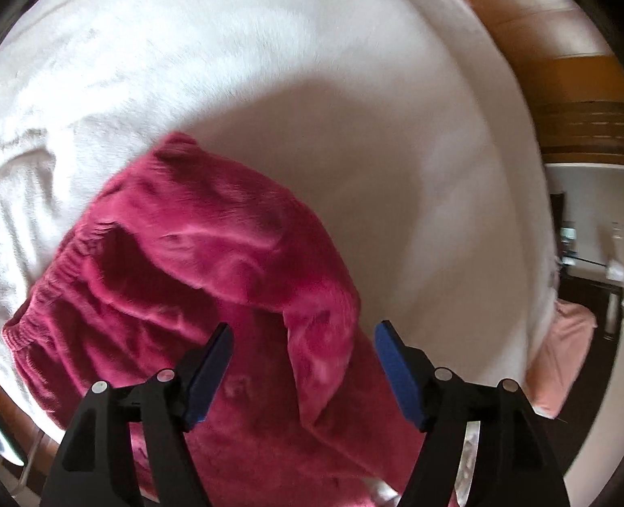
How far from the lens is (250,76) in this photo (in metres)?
0.14

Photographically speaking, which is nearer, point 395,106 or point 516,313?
point 395,106

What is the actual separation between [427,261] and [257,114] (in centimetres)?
19.4

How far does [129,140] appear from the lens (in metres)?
0.13

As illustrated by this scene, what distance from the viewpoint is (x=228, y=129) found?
14.9 cm

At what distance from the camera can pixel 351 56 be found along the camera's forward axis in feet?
0.50

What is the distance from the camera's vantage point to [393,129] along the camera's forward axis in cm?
18.1

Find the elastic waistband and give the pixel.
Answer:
(44,300)

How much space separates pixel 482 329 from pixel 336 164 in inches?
12.33

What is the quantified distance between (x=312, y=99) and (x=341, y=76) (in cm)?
3.3

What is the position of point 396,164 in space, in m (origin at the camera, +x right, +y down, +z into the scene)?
(0.070, -0.074, 0.189)

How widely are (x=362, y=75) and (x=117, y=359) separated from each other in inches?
11.64

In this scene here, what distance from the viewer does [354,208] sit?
187 millimetres

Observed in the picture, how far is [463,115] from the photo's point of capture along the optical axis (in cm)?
20.8

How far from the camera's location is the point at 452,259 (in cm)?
23.2

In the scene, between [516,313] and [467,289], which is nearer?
[467,289]

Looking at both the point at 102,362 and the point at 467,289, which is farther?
the point at 467,289

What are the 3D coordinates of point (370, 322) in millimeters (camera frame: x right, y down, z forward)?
(52, 61, 212)
